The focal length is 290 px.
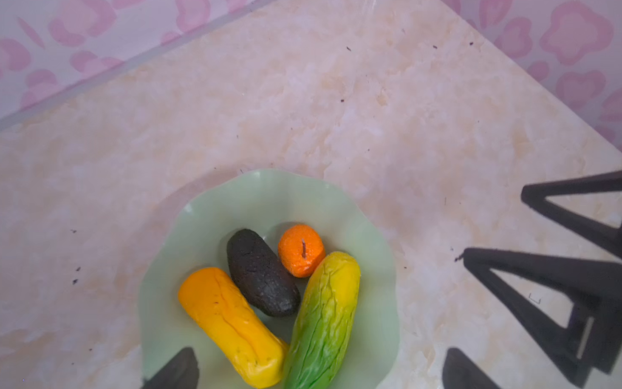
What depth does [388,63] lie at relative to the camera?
445 mm

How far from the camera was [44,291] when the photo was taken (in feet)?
0.96

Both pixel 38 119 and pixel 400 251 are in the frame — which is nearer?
pixel 400 251

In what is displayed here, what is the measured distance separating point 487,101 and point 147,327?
19.85 inches

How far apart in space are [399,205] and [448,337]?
5.78 inches

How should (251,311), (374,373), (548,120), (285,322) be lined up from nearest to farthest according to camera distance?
(374,373)
(251,311)
(285,322)
(548,120)

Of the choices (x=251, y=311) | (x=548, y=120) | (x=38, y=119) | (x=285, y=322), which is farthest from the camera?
(x=548, y=120)

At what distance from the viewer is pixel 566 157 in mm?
402

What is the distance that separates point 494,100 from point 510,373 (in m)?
0.35

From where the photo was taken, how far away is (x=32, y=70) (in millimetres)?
367

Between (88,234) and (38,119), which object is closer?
(88,234)

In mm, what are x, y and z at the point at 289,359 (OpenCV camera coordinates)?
(-18, 129, 238)

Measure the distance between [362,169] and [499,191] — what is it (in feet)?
0.61

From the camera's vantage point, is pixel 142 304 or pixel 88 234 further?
pixel 88 234

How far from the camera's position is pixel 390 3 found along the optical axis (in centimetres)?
49.7

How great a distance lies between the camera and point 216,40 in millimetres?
436

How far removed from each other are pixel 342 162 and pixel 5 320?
380 mm

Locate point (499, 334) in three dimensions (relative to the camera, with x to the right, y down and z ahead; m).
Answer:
(0.207, 0.144, 0.305)

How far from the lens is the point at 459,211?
358 millimetres

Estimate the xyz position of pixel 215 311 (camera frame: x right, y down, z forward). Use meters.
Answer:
(-0.082, 0.095, 0.247)

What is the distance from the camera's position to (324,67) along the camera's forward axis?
1.417 ft

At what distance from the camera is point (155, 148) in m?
0.36

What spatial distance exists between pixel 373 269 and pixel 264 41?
0.35 meters
